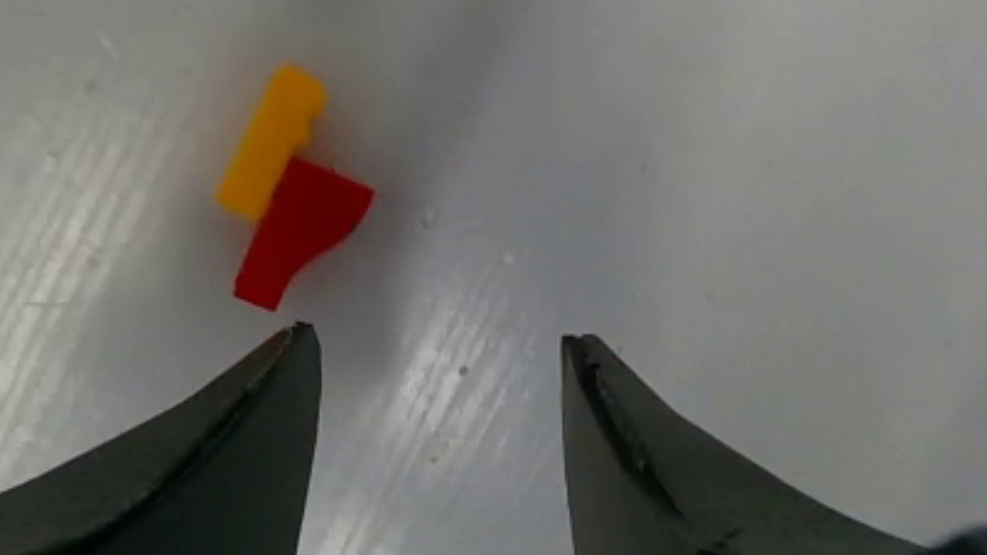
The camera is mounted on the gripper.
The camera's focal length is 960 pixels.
Q1. Would cropping away the left half of this picture keep the yellow brick seen at 290,104 in view? Answer in JSON.
A1. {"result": "no"}

Q2. Is a rightward sweep from the image centre the one that risks meeting the yellow brick seen at 290,104? Answer in JSON.
A2. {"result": "no"}

